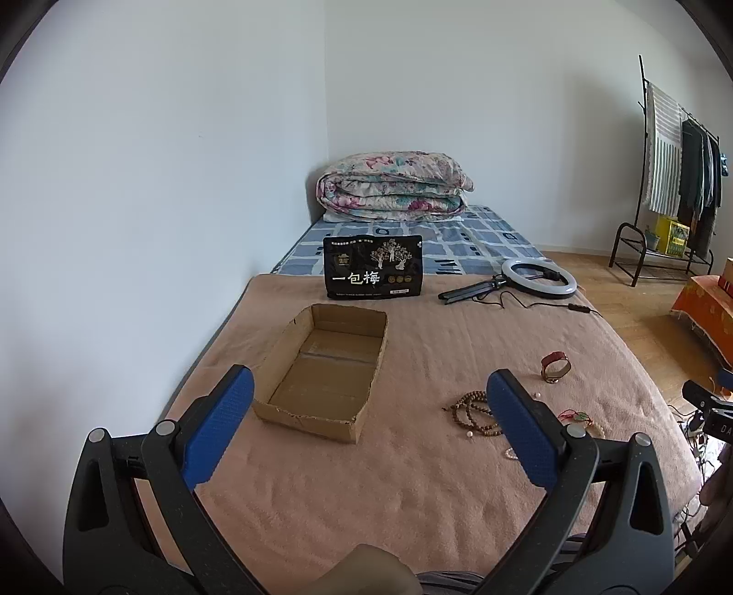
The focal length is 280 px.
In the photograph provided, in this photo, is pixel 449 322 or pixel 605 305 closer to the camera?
pixel 449 322

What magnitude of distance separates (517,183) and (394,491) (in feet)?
6.133

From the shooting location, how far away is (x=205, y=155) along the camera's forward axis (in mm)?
491

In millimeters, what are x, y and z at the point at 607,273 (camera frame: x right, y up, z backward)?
(1680, 103, -1443)

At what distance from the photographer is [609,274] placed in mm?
1440

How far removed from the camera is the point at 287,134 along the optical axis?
0.933 m

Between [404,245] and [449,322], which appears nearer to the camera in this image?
[449,322]

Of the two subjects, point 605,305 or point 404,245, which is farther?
point 605,305

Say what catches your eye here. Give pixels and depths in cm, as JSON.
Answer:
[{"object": "empty cardboard box", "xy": [325, 366], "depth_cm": 48.0}, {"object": "black snack bag", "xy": [374, 270], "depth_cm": 66.2}]

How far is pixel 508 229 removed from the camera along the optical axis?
48.32 inches

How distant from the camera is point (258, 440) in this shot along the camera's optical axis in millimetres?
348

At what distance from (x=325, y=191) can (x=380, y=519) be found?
1.239m

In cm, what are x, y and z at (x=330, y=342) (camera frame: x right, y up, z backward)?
(-7.3, -10.4, -53.9)

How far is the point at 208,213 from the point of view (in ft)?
1.762

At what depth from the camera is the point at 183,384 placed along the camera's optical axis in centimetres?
44.8

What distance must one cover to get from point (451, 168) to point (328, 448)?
1194 millimetres

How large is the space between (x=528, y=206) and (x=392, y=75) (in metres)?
1.231

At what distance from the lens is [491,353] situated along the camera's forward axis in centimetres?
49.7
